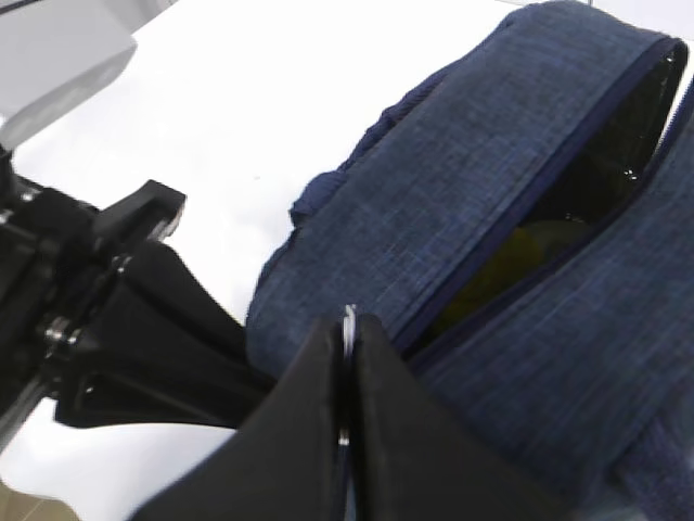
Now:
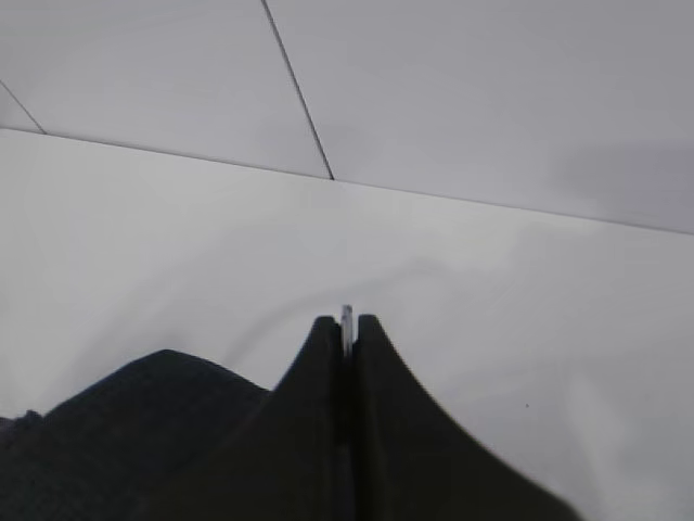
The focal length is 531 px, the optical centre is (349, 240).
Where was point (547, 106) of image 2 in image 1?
out of view
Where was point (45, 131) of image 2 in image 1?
out of view
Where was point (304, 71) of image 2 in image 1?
out of view
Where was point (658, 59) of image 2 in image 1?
out of view
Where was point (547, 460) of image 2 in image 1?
out of view
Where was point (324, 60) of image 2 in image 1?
out of view
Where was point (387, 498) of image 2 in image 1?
on the gripper
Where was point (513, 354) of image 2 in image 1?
out of view
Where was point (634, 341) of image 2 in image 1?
out of view
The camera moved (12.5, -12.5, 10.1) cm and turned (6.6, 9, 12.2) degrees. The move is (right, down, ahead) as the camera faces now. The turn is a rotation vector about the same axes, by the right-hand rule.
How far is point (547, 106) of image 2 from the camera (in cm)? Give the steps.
In image 1: out of view, so can't triangulate
Estimated depth ≈ 31.7 cm
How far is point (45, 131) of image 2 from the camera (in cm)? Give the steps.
In image 1: out of view, so can't triangulate
Estimated depth ≈ 62.5 cm
